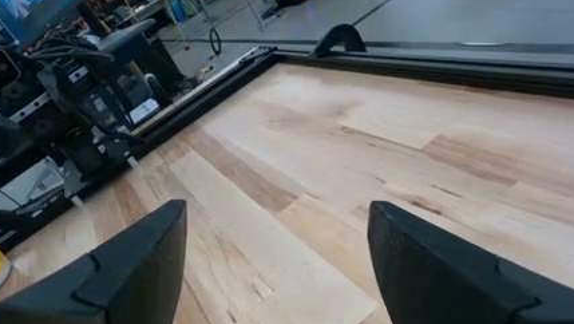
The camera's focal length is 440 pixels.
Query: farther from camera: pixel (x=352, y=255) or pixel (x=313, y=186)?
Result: pixel (x=313, y=186)
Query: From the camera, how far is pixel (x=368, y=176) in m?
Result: 0.398
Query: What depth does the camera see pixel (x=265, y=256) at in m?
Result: 0.370
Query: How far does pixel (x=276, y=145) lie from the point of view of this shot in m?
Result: 0.527
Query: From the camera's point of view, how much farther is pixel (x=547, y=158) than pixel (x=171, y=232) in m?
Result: 0.236
